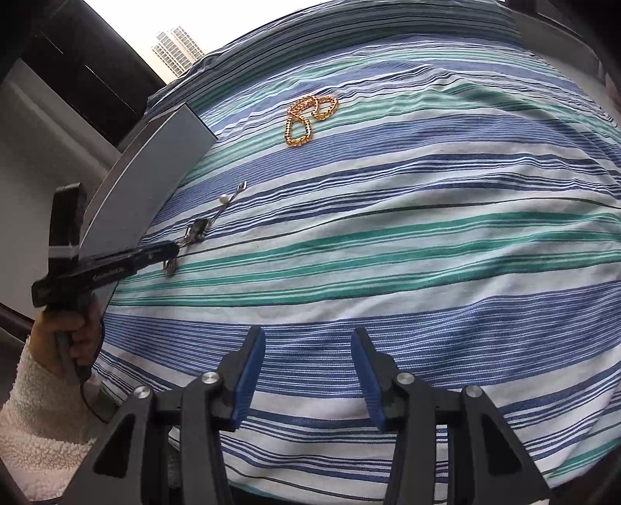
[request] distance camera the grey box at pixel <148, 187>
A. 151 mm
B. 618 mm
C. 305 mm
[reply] C
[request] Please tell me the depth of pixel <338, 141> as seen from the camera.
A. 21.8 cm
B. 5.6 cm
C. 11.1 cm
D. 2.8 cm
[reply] A
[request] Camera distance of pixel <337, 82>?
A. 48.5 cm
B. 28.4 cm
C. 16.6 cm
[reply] B
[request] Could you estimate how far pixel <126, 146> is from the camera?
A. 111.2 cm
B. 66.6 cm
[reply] B
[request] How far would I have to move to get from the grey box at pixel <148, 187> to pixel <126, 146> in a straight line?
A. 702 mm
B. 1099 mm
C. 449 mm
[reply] A
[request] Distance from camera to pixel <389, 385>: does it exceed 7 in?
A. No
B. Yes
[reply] A
